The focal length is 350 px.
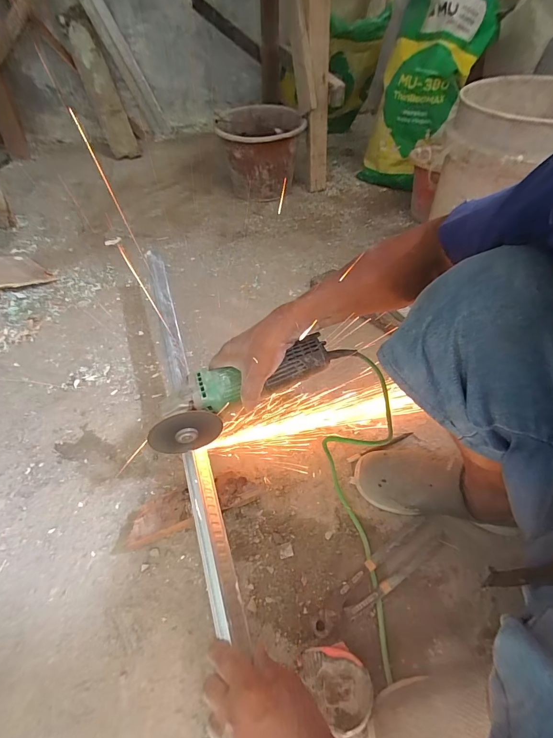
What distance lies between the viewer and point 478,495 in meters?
0.47

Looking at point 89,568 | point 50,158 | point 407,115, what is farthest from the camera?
point 50,158

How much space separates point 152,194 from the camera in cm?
119.7

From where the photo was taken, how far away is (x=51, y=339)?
0.74 m

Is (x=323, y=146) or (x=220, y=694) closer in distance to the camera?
(x=220, y=694)

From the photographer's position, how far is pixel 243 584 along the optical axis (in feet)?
1.53

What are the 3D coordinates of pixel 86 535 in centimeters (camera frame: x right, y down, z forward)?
(-27.7, 24.4, 49.8)

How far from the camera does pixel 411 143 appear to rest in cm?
112.8

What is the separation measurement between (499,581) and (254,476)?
353mm

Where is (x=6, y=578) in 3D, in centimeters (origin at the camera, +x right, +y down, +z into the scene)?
(-36.6, 28.6, 46.1)

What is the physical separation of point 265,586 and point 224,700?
148 millimetres

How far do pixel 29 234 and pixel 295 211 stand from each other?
78.0cm

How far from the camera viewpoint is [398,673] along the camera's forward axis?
0.42 m

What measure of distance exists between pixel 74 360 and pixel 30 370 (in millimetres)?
81

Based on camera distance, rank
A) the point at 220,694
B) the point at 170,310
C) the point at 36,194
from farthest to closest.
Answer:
the point at 36,194, the point at 170,310, the point at 220,694

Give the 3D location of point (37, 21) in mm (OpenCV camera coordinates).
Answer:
(-743, -1073, 1137)

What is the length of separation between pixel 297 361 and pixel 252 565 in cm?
29.1

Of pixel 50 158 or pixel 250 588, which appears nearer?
pixel 250 588

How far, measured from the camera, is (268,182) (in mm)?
1125

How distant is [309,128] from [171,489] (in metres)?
1.09

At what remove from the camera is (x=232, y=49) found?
132.9 cm

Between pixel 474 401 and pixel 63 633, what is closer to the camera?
pixel 474 401

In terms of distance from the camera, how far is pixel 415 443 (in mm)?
615
